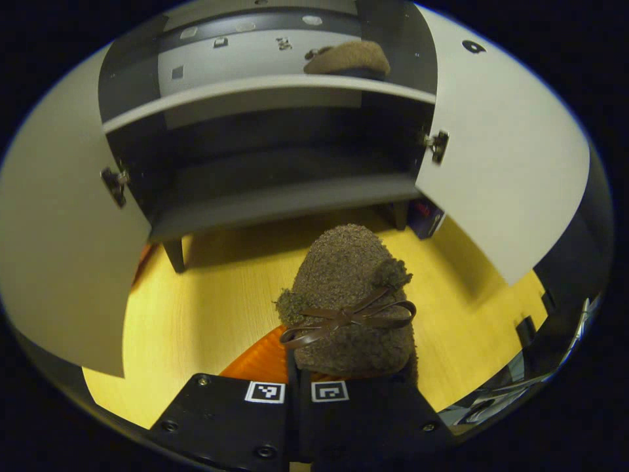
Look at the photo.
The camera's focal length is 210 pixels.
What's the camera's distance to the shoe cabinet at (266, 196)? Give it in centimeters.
About 30.1 centimeters.
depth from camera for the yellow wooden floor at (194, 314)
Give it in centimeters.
About 27.0 centimeters.
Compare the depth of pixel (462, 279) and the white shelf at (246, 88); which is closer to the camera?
The white shelf at (246, 88).
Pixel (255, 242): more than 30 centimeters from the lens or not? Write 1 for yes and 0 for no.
1
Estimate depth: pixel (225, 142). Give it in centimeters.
About 43.8 centimeters.
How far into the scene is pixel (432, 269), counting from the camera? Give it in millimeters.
About 355 millimeters.
